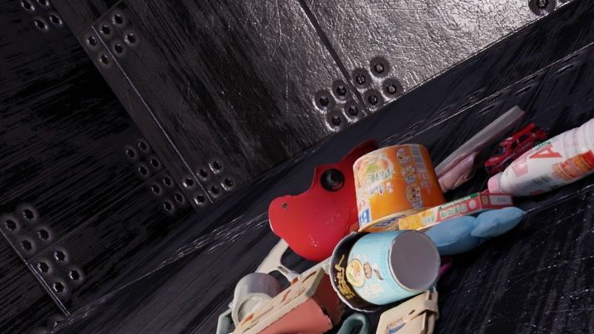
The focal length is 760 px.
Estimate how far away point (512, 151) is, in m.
1.250
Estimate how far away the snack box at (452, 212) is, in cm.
109.9
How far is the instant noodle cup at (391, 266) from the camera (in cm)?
96.6
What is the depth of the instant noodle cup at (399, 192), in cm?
119.1
